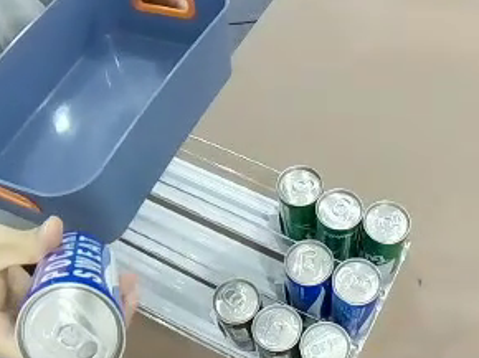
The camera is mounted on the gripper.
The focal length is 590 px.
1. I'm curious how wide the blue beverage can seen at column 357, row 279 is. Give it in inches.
Best guess: 1.8 inches.
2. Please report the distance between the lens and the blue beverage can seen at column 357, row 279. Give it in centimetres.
Somewhere near 60.4 centimetres.
